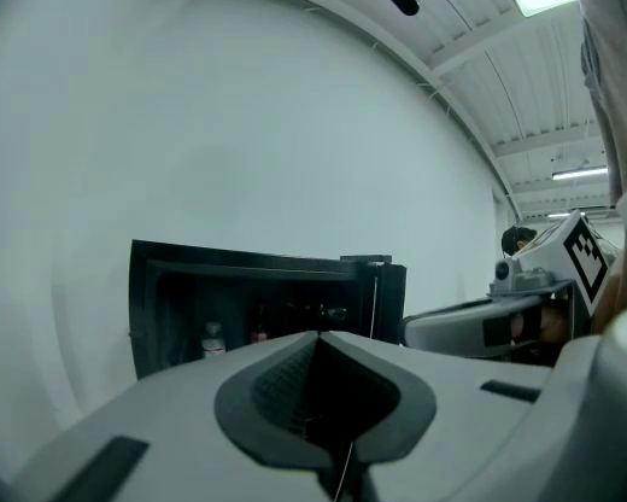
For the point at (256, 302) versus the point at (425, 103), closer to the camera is the point at (256, 302).
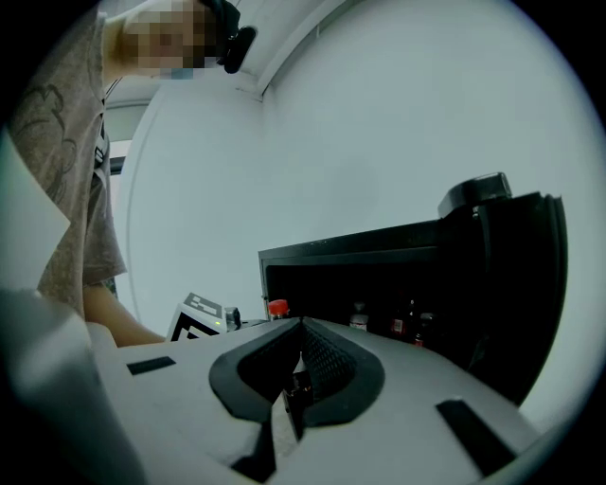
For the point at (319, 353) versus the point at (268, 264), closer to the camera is the point at (319, 353).
